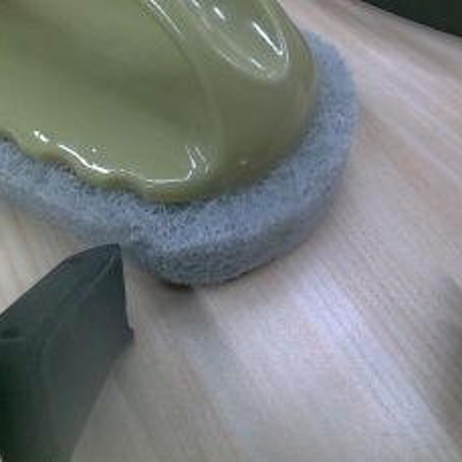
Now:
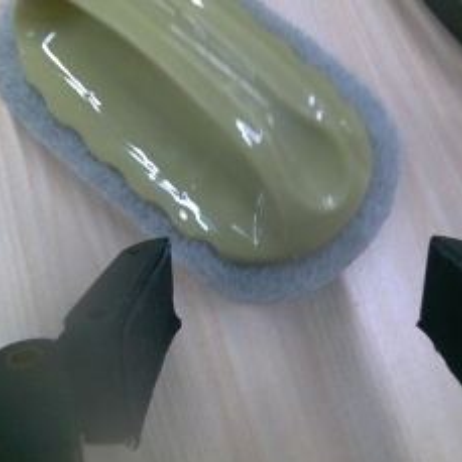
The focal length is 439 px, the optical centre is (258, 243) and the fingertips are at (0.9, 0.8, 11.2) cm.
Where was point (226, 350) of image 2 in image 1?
[190, 363]
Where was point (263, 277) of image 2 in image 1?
[209, 212]
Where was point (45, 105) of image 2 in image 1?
out of view
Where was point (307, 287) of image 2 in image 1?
[273, 212]
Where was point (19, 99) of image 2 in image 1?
out of view
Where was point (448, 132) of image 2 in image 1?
[398, 75]
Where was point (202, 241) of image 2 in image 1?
[122, 188]
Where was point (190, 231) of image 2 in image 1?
[102, 176]
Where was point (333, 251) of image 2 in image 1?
[298, 167]
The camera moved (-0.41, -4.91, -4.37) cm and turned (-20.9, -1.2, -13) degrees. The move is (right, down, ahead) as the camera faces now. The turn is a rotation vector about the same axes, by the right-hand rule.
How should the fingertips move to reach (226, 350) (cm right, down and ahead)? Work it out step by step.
In image 1: (190, 363)
Lens distortion: small
With the camera's turn undone = (190, 363) rotated by (20.9, 1.2, 13) degrees = (194, 184)
Shift in y = 184 - 350 = -166 px
Pixels from centre = 184 - 243 = -59 px
Depth = (focal length · move down - pixels from centre · move ahead) / shift = (439 · (-4.91) - (-59) · (-4.37)) / (-166) = (-2155.49 - 257.83) / (-166) = -2413.32 / (-166) = 14.5 cm
Right of the camera = (x - centre x) · depth / focal length = (226 - 258) · 14.5 / 439 = -1.1 cm
Down from the camera = (y - centre y) · depth / focal length = (350 - 243) · 14.5 / 439 = 3.5 cm
Offset = (right, down, depth) - fingertips = (-1.1, 3.5, 14.5) - (0.9, 0.8, 11.2) = (-2.0, 2.7, 3.3) cm
Between the fingers? no
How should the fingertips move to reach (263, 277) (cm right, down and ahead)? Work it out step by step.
In image 1: (209, 212)
Lens distortion: small
With the camera's turn undone = (209, 212) rotated by (20.9, 1.2, 13) degrees = (242, 30)
Shift in y = 30 - 277 = -247 px
Pixels from centre = 30 - 243 = -213 px
Depth = (focal length · move down - pixels from centre · move ahead) / shift = (439 · (-4.91) - (-213) · (-4.37)) / (-247) = (-2155.49 - 930.81) / (-247) = -3086.3 / (-247) = 12.5 cm
Right of the camera = (x - centre x) · depth / focal length = (263 - 258) · 12.5 / 439 = 0.1 cm
Down from the camera = (y - centre y) · depth / focal length = (277 - 243) · 12.5 / 439 = 1.0 cm
Offset = (right, down, depth) - fingertips = (0.1, 1.0, 12.5) - (0.9, 0.8, 11.2) = (-0.8, 0.2, 1.3) cm
Between the fingers? maybe
